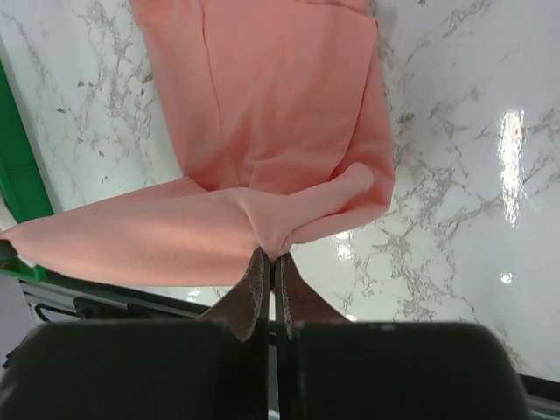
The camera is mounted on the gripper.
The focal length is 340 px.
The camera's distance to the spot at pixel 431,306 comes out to 316 millimetres.
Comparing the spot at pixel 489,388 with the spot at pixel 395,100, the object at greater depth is the spot at pixel 395,100.
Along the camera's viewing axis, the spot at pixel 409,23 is 251 millimetres out.
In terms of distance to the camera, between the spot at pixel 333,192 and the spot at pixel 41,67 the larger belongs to the spot at pixel 41,67.
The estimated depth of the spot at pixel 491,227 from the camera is 270 millimetres.
